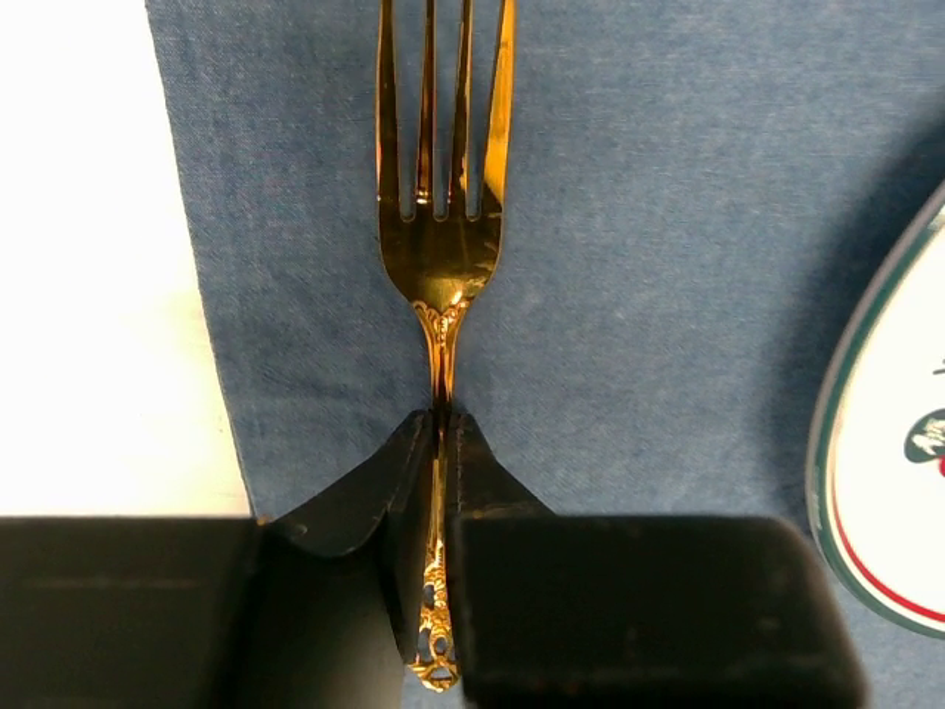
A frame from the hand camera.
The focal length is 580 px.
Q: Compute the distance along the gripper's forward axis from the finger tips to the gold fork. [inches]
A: 0.5 in
